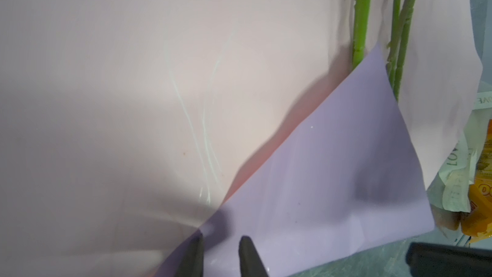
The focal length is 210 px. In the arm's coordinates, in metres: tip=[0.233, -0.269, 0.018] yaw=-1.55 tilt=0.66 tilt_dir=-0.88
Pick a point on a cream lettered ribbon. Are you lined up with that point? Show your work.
Cream lettered ribbon: at (455, 155)
Going straight down, the gripper lands at: (208, 246)
Offset right in the picture ~ 0.402 m
Offset up in the picture ~ 0.003 m
Picture right, in the arm's axes = (cos(yaw), sin(yaw)) = (cos(-1.55), sin(-1.55)) = (0.021, -1.000)
Picture up, in the arm's axes = (-sin(yaw), cos(yaw)) = (1.000, 0.021)
Move = offset right * picture right + offset up * picture up = 0.402 * (0.021, -1.000) + 0.003 * (1.000, 0.021) = (0.011, -0.402) m
Goal = tip + move = (0.233, -0.269) + (0.011, -0.402) = (0.244, -0.671) m
Distance to move = sqrt(0.011**2 + (-0.402)**2) = 0.402 m
Lined up (within 0.02 m)? 0.402 >= 0.02, so no
